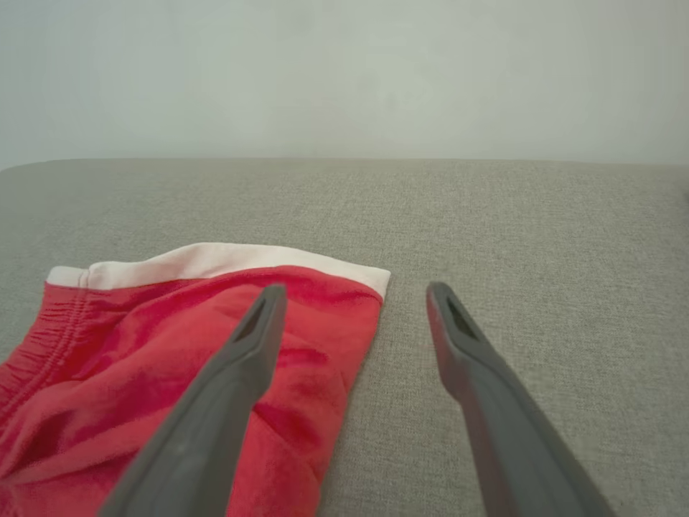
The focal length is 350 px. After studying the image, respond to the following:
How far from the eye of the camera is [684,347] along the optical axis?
16.2 centimetres

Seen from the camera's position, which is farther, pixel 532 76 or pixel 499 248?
pixel 532 76

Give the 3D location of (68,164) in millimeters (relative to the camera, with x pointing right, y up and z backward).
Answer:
(-344, 117, -461)

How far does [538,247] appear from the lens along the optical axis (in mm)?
230

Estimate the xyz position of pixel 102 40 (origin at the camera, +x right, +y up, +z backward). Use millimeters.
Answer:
(-335, 302, -517)

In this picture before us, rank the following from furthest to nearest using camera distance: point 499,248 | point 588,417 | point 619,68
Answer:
point 619,68 > point 499,248 > point 588,417

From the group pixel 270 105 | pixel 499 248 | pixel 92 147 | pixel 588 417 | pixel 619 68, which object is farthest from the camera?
pixel 92 147

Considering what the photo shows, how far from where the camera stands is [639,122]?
40.6 centimetres

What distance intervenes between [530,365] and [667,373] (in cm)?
6.7

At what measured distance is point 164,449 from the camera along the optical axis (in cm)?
6.1

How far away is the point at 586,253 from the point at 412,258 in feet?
0.374

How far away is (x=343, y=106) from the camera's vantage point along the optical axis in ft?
1.617

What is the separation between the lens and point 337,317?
19.1 cm

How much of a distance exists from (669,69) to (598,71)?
74 mm

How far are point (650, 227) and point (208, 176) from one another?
15.13 inches

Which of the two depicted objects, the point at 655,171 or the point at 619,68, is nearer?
the point at 655,171

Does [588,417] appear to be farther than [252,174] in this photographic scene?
No

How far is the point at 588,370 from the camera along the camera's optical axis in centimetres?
16.2

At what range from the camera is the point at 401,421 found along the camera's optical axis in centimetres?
15.9

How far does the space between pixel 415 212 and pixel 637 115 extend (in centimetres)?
35.1

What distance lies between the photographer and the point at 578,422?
146 millimetres

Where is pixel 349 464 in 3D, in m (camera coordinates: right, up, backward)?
(0.002, -0.092, -0.150)

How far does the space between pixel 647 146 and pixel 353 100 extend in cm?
38.1
